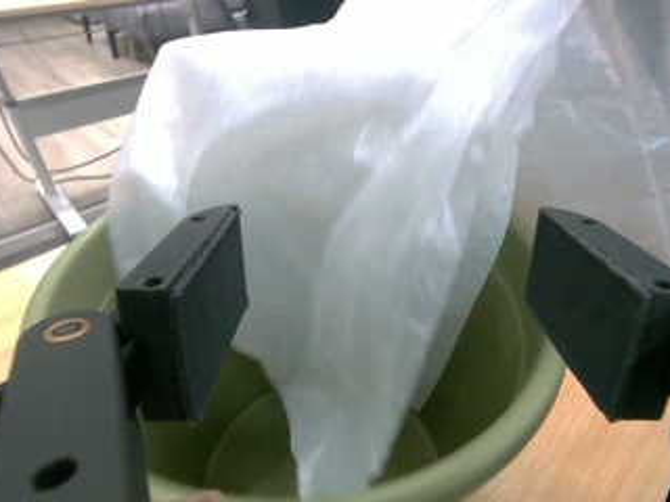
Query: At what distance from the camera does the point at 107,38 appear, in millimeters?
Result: Estimated at 3433 millimeters.
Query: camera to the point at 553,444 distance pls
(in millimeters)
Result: I'd estimate 325 millimeters.
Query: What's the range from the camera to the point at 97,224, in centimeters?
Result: Approximately 22.2 centimeters.
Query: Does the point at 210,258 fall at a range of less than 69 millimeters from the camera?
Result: No
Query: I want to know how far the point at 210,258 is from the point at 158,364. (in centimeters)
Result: roughly 2.3 centimeters
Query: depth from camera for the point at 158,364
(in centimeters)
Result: It's about 8.2 centimeters away.
